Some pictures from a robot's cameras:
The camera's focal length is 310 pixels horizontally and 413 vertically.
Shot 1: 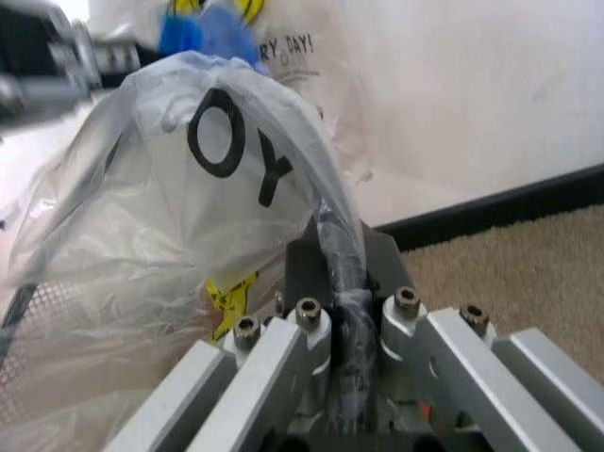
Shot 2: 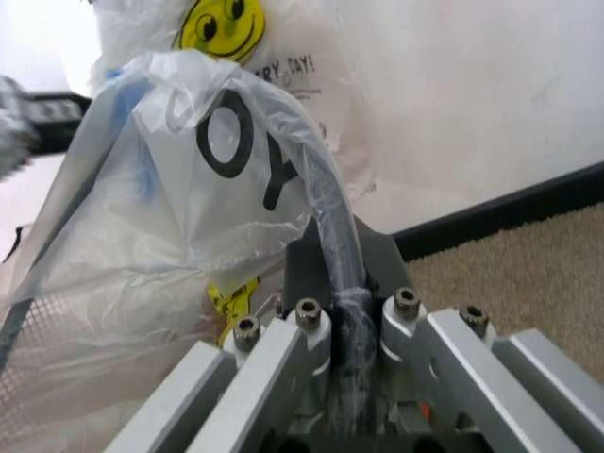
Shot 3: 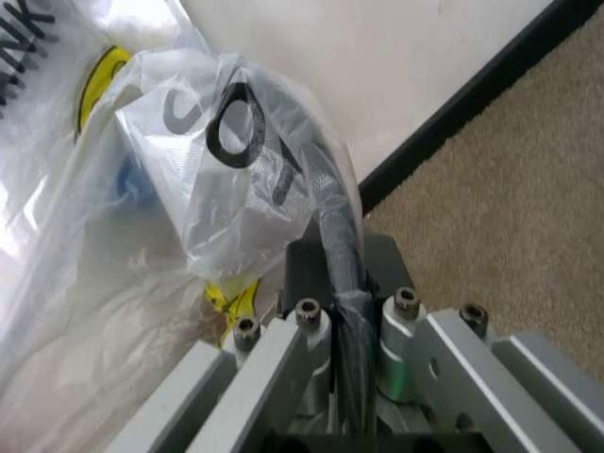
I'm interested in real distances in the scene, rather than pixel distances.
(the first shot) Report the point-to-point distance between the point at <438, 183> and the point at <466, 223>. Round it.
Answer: 7 cm
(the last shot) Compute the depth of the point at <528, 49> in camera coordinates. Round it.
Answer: 41 cm
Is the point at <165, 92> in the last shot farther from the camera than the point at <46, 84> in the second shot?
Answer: nope
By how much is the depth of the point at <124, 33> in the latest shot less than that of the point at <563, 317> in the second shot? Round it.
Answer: 12 cm
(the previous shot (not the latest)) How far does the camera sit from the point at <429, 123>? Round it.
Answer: 40 cm
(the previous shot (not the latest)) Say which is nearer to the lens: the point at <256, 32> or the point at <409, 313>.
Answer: the point at <409, 313>
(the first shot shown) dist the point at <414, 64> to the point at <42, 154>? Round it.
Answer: 59 cm
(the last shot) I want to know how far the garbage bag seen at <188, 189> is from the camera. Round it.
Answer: 14 cm
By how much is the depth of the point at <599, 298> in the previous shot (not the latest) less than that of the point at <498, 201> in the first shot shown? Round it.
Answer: 8 cm
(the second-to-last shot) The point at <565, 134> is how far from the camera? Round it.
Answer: 39 cm
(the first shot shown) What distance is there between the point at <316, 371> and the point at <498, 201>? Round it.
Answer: 46 cm
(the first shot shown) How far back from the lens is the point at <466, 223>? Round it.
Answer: 47 cm
